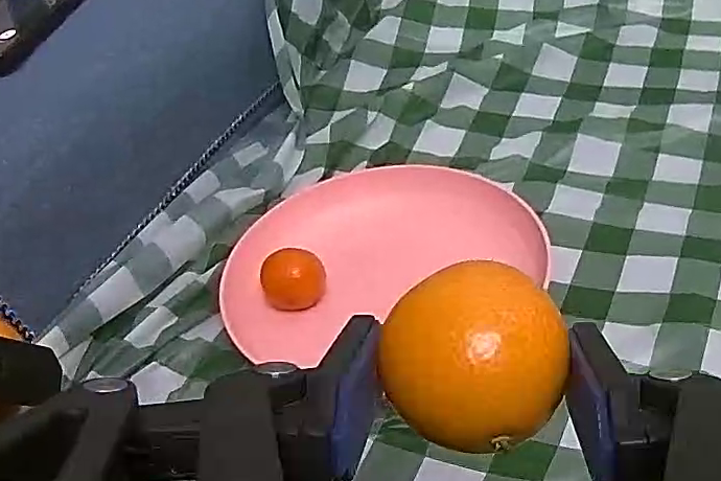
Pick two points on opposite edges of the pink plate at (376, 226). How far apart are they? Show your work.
Real size ≈ 19.8 cm
Opposite edges: (220, 307), (524, 202)
Size in the image = √((524 − 220)² + (307 − 202)²) = 322 px
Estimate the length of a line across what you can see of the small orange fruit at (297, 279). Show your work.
Real size ≈ 3.9 cm
Opposite edges: (259, 279), (325, 279)
Size in the image = 325 − 259 = 66 px
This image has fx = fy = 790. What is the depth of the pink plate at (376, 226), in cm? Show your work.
Distance from the camera = focal length × real size / size in the image = 790 × 19.8 / 322 = 48.6 cm
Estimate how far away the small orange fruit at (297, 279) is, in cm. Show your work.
Distance from the camera = focal length × real size / size in the image = 790 × 3.9 / 66 = 46.7 cm
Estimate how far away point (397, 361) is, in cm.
12.5
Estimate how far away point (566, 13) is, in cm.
72.0
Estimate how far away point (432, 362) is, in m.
0.121
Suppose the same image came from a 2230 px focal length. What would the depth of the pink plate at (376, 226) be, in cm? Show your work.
Distance from the camera = focal length × real size / size in the image = 2230 × 19.8 / 322 = 137.1 cm
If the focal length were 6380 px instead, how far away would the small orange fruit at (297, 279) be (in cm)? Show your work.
Distance from the camera = focal length × real size / size in the image = 6380 × 3.9 / 66 = 377.0 cm
